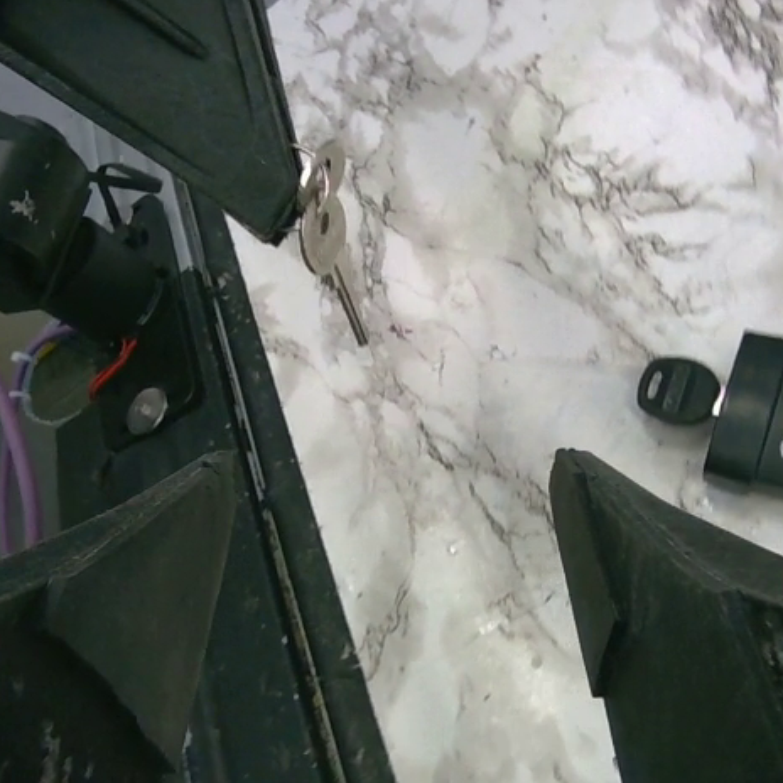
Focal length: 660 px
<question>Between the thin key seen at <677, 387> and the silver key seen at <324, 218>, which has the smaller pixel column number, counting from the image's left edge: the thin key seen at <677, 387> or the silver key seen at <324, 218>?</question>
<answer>The silver key.</answer>
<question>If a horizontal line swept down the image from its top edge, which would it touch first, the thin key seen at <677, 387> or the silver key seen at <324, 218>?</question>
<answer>The silver key.</answer>
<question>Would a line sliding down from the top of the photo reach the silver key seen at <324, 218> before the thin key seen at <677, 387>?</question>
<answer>Yes.</answer>
